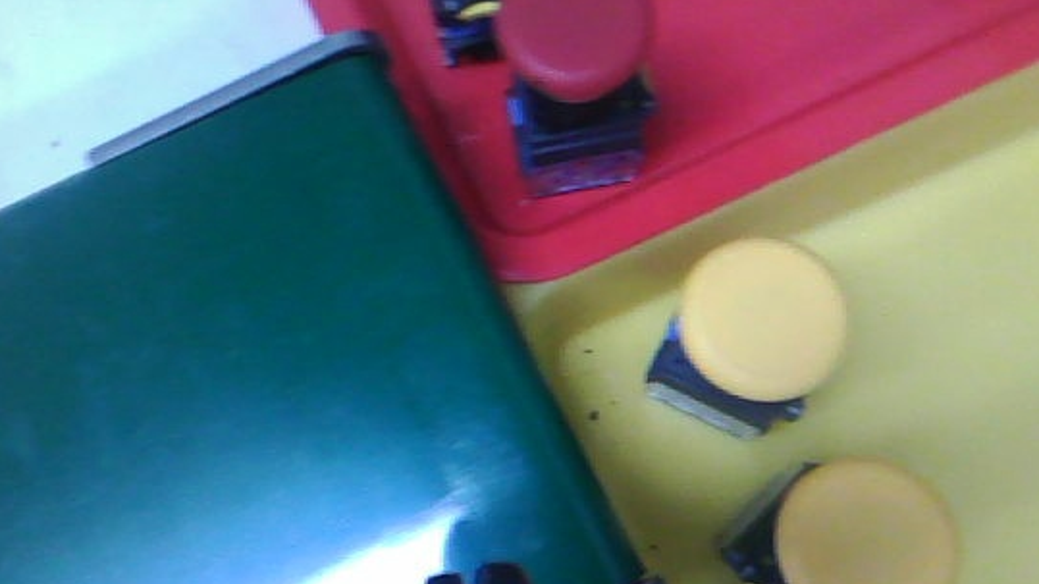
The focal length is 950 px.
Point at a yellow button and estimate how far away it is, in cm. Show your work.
Pixel: (760, 313)
Endpoints: (683, 319), (845, 319)
Size in pixels = 845 - 683 = 162 px
Actual size ≈ 3.6 cm
Depth = focal length * actual size / size in pixels = 950 * 3.6 / 162 = 21.1 cm
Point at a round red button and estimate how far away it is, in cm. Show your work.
Pixel: (573, 24)
Endpoints: (496, 24), (650, 24)
Size in pixels = 650 - 496 = 154 px
Actual size ≈ 3.7 cm
Depth = focal length * actual size / size in pixels = 950 * 3.7 / 154 = 22.8 cm
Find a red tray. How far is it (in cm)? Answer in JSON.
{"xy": [795, 51], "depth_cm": 30.7}
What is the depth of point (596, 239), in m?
0.270
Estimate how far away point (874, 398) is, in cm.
29.0
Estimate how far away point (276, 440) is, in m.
0.227
